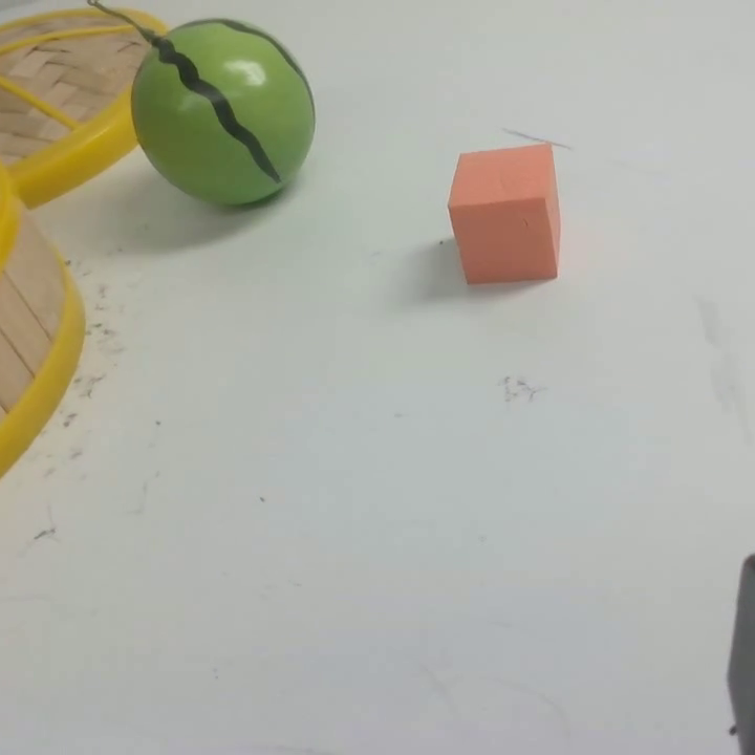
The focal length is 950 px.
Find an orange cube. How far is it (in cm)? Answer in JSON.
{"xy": [502, 192], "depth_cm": 31.8}
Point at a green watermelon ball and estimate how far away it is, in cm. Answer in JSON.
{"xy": [222, 101], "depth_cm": 36.7}
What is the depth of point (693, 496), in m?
0.258
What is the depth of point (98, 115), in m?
0.475
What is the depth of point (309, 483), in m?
0.297
